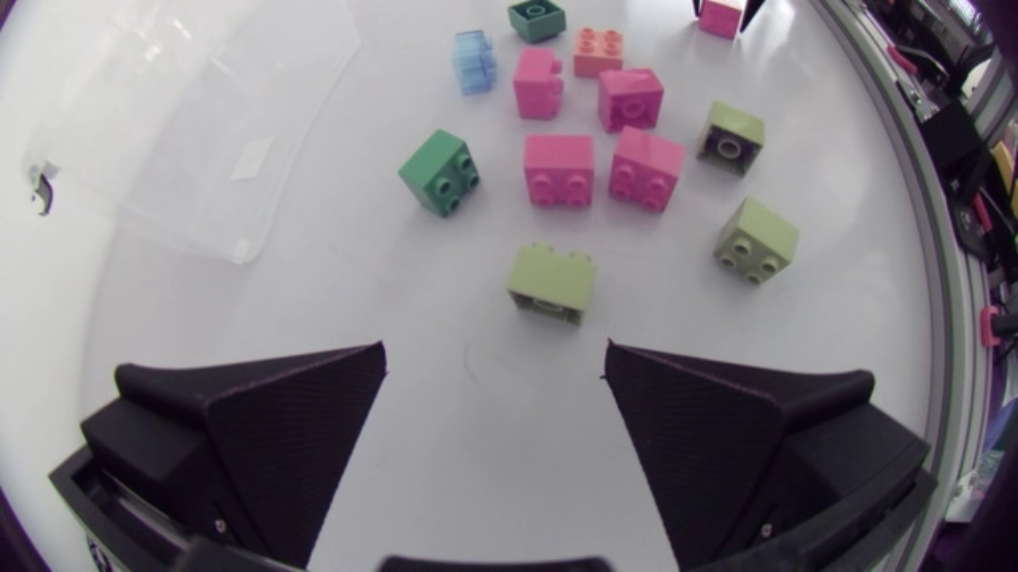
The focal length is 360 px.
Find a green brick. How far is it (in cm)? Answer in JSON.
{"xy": [439, 175], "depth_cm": 16.5}
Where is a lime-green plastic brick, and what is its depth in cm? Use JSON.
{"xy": [757, 240], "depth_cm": 12.2}
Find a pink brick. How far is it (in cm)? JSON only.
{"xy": [648, 158], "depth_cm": 14.5}
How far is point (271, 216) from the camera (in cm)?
21.8
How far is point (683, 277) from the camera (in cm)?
15.4
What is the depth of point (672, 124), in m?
0.19
